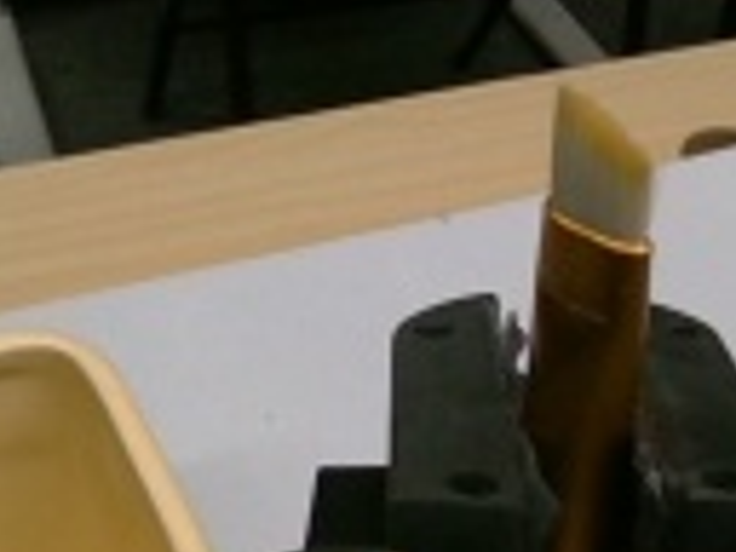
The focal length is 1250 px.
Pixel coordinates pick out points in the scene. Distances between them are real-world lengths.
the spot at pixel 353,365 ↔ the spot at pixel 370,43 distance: 141 cm
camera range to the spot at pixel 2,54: 164 cm
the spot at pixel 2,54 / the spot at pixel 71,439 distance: 148 cm
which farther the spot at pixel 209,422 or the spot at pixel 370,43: the spot at pixel 370,43
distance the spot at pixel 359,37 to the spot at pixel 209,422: 145 cm
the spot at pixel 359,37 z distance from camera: 178 cm
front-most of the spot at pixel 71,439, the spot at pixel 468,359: the spot at pixel 468,359
